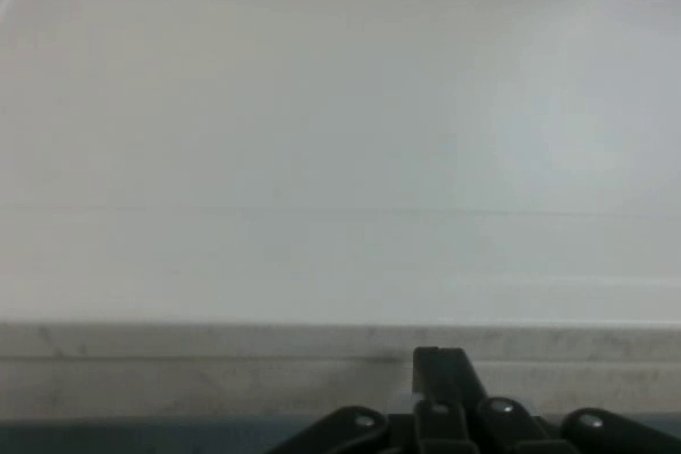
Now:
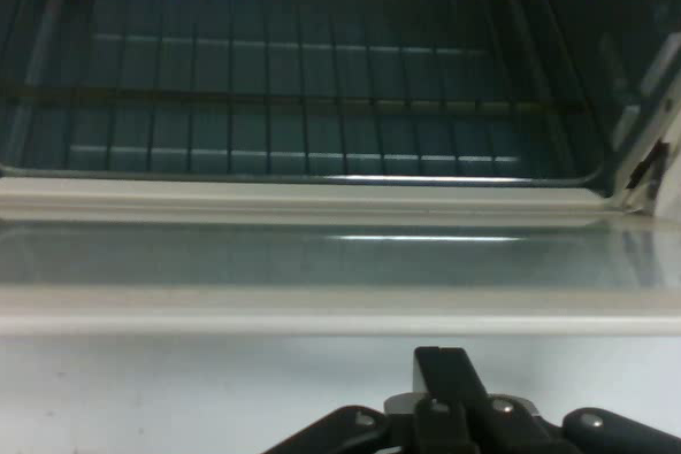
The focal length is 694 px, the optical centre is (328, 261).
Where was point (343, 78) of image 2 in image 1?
hidden
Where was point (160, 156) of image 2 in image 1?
out of view
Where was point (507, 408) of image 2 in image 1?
on the gripper
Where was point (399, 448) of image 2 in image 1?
moved
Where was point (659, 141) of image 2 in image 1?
out of view
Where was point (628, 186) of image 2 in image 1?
out of view
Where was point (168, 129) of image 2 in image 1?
out of view
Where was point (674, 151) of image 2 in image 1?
out of view
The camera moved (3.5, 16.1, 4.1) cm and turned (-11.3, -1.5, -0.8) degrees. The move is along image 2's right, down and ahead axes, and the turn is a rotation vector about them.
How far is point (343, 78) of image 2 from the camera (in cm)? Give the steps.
In image 1: hidden, so can't triangulate
Estimated depth ≈ 50.6 cm
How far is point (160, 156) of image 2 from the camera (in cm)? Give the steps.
In image 1: out of view, so can't triangulate
Estimated depth ≈ 45.4 cm
